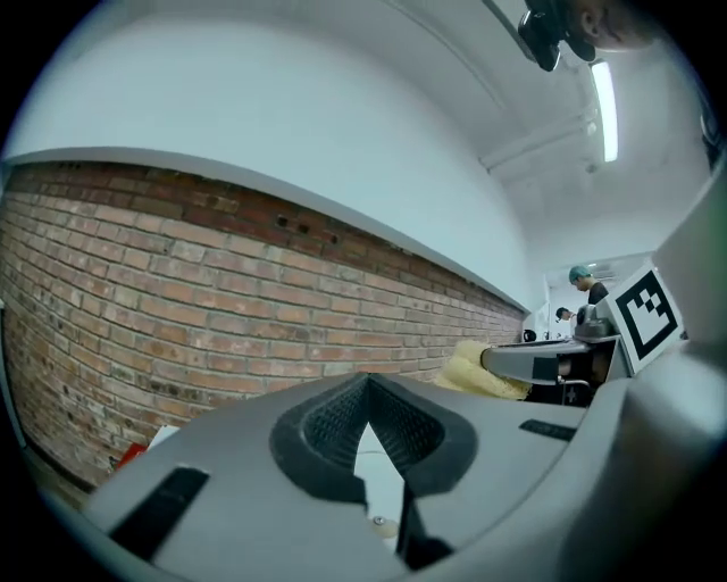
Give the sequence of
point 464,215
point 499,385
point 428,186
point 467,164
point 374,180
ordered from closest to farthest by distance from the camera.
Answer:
point 499,385 → point 374,180 → point 428,186 → point 464,215 → point 467,164

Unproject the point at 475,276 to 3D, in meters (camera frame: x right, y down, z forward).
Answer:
(0.675, -0.076, 0.954)

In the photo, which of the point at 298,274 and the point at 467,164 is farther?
the point at 467,164

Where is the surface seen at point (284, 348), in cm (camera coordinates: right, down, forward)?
(-25.2, 18.4, 48.8)

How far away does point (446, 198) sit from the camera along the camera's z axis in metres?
0.83

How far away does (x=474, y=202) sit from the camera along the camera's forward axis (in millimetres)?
1046

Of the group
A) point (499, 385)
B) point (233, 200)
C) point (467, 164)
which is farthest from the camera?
point (467, 164)

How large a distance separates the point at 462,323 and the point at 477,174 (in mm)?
1334

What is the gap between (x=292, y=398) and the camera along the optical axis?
6.6 cm

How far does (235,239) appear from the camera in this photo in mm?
439

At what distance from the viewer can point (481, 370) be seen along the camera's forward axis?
0.15m

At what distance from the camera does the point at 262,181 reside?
0.39 meters

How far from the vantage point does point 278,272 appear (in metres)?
0.50

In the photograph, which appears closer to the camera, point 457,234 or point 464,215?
point 457,234

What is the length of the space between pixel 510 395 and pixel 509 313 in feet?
7.16

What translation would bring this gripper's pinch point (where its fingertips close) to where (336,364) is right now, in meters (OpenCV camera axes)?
(-0.110, 0.212, 0.461)

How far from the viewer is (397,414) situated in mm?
73

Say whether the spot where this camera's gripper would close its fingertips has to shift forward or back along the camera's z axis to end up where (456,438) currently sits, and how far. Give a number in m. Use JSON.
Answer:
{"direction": "back", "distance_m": 0.067}

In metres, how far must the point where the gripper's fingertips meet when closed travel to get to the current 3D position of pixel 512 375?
0.13

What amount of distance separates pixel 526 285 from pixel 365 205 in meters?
2.59

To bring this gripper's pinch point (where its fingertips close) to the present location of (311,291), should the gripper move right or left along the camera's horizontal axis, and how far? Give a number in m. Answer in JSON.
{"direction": "left", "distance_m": 0.187}

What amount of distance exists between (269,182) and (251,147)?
12.4cm

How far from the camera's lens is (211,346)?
37.8 centimetres

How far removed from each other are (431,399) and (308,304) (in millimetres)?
524

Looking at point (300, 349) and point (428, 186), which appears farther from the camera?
point (428, 186)

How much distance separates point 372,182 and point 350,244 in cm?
24.4

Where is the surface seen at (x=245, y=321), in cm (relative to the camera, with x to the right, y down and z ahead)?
(-35.1, 9.4, 43.9)
